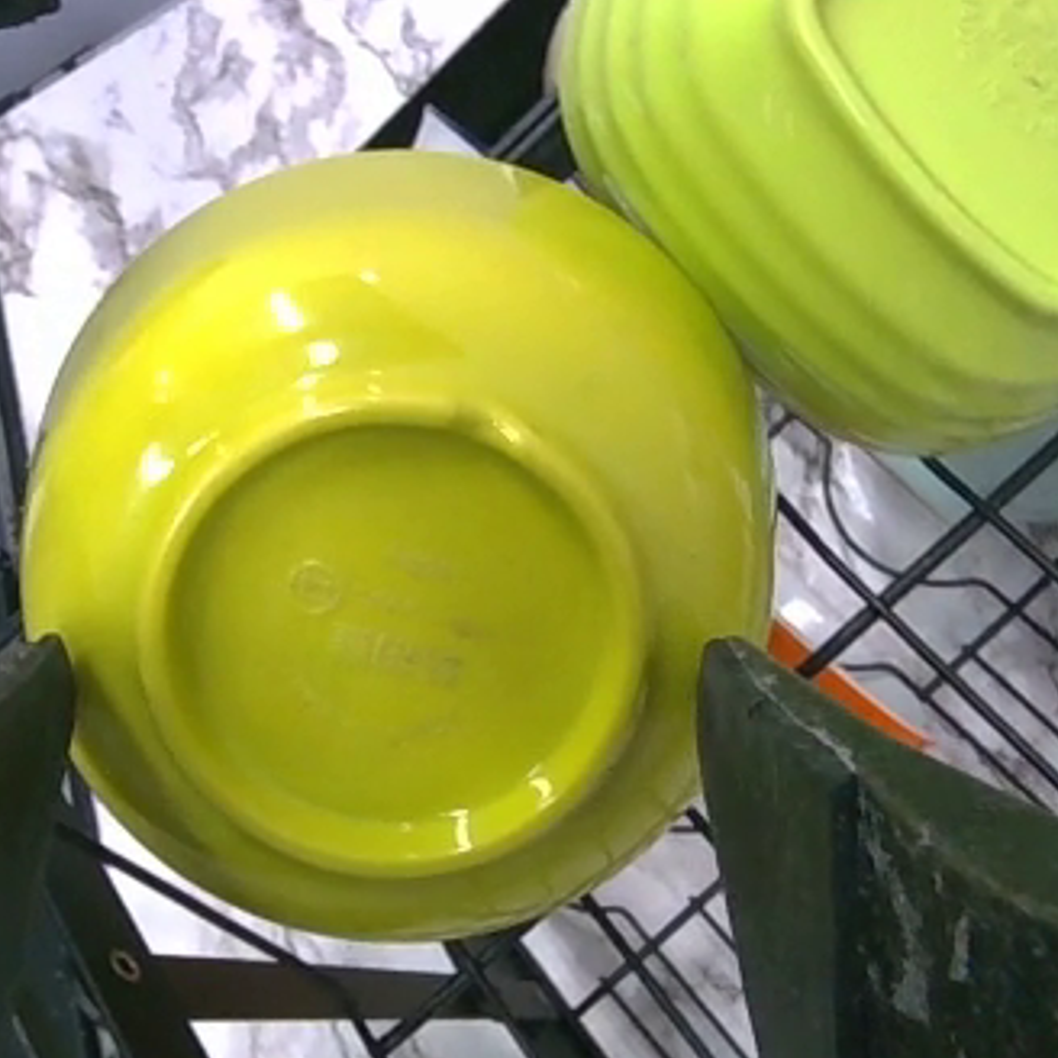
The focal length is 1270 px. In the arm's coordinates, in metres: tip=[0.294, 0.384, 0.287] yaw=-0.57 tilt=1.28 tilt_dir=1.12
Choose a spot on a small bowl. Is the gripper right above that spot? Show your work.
Small bowl: at (401, 517)
Going straight down, the gripper lands at: (392, 668)
Gap right in the picture ~ 0.009 m
Gap up in the picture ~ 0.012 m
Picture right, in the arm's axes = (cos(yaw), sin(yaw)) = (cos(-0.57), sin(-0.57)) = (0.842, -0.540)
Picture up, in the arm's axes = (-sin(yaw), cos(yaw)) = (0.540, 0.842)
Move = gap right * picture right + gap up * picture up = 0.009 * (0.842, -0.540) + 0.012 * (0.540, 0.842) = (0.014, 0.005) m
Goal = tip + move = (0.294, 0.384) + (0.014, 0.005) = (0.308, 0.389) m
Length of the move = sqrt(0.014**2 + 0.005**2) = 0.015 m
Lined up (within 0.02 m)? 0.015 < 0.02, so yes
